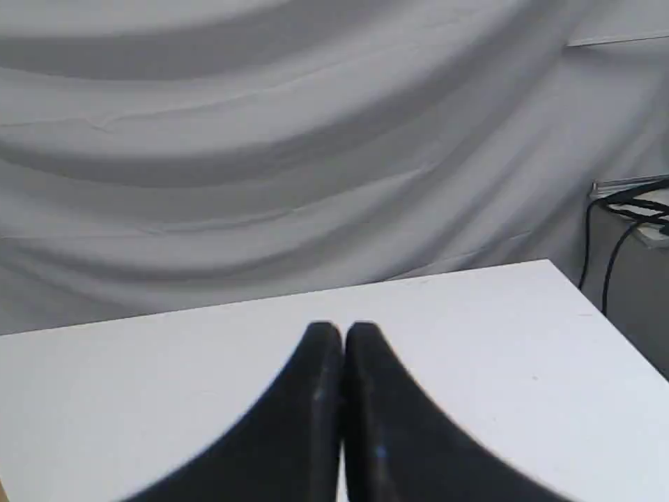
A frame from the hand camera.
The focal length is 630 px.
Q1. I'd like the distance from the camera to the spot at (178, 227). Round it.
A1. Around 124 cm.

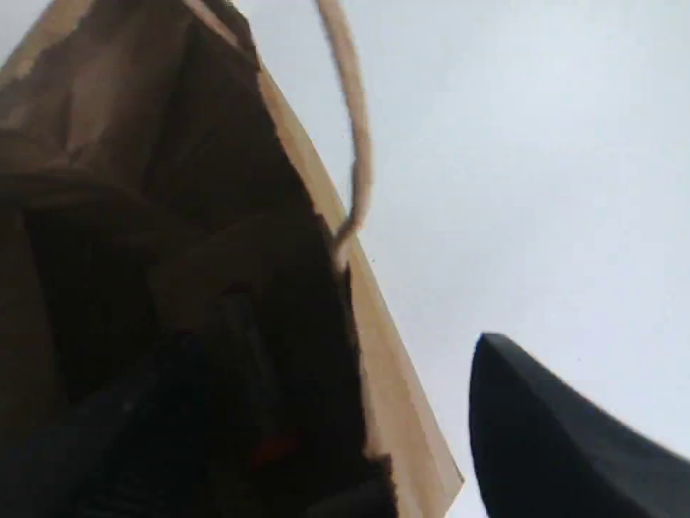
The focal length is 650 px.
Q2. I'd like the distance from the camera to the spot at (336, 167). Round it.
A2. Around 43 cm.

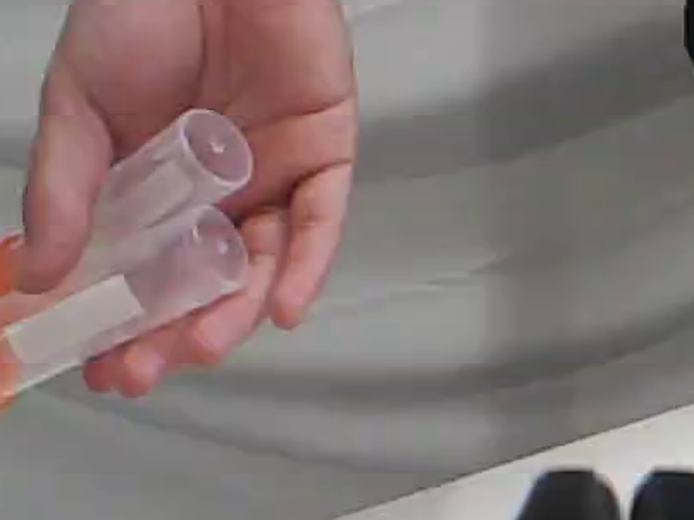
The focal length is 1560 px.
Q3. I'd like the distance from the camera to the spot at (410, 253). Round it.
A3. Around 128 cm.

